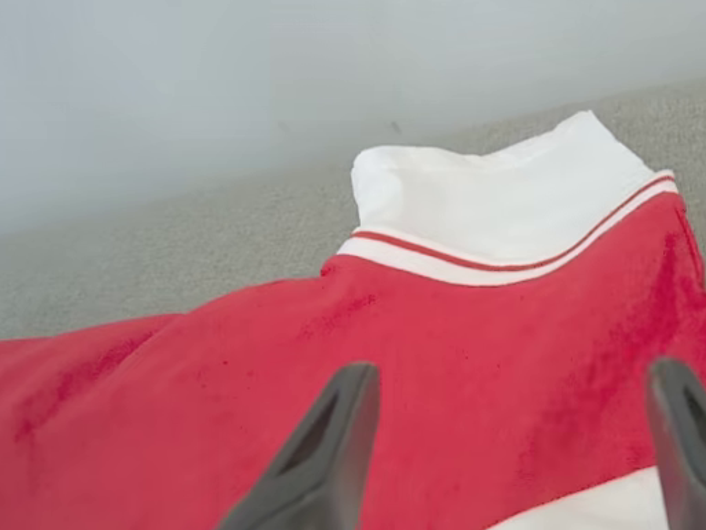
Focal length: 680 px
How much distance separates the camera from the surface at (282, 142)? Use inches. 24.7 in, roughly.
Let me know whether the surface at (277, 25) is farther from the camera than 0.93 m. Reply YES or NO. NO.
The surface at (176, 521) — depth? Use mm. It's about 267 mm away.
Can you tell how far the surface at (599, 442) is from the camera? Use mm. Somewhere near 205 mm.
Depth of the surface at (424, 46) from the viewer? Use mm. 529 mm from the camera.
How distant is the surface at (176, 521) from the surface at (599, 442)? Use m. Approximately 0.162 m.
